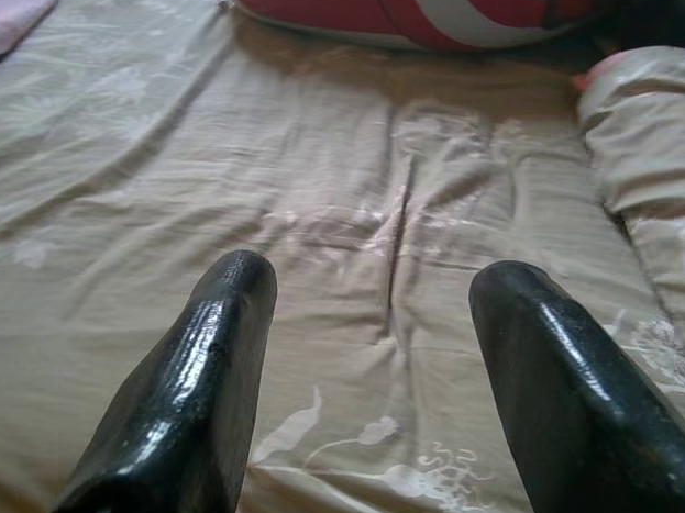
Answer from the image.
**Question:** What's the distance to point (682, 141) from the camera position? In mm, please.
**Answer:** Around 424 millimeters.

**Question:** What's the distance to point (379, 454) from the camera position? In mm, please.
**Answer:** Around 311 millimeters.

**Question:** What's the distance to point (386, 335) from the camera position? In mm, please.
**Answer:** Around 370 millimeters.

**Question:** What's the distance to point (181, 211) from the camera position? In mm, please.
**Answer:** Around 448 millimeters.

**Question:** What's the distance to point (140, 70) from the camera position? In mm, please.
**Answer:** Around 616 millimeters.

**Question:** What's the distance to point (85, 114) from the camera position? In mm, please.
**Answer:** Around 541 millimeters.

